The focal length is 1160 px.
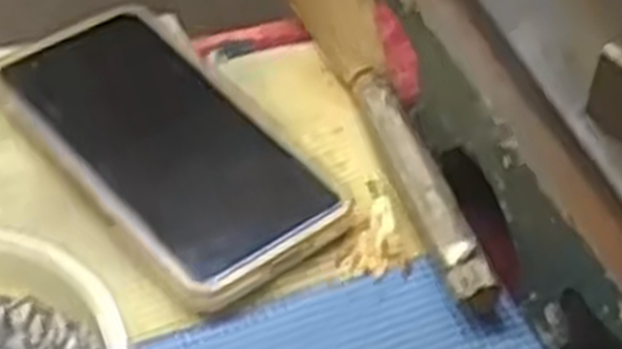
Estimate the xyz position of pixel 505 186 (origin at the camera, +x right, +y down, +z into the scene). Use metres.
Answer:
(0.068, 0.004, 0.402)

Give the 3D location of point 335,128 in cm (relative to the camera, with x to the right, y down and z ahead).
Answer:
(1.1, -1.9, 48.5)

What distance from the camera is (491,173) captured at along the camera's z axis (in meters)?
0.410

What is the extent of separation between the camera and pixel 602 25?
1.340ft

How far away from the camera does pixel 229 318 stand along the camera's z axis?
41.8cm

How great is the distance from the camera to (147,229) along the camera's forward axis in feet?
1.409

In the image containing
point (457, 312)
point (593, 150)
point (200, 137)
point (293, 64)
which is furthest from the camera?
point (293, 64)

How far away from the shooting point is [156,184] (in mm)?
447

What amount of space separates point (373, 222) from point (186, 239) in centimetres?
7.1

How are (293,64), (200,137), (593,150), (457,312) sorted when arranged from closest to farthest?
(593,150) → (457,312) → (200,137) → (293,64)

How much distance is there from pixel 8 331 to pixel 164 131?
117 millimetres

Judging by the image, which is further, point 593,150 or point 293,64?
point 293,64

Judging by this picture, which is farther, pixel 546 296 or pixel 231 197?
pixel 231 197

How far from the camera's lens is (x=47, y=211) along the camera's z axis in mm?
448

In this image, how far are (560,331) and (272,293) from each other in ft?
0.348

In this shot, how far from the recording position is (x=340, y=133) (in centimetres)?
48.3

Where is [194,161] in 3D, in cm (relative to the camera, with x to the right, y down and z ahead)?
(-4.5, -0.5, 45.4)

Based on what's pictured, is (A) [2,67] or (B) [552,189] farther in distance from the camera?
(A) [2,67]

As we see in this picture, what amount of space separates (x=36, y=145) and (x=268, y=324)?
0.126 meters

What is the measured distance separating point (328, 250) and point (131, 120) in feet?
0.324

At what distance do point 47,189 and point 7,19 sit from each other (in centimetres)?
24.2

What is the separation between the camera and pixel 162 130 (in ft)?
1.527

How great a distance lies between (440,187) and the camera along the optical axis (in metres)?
0.435
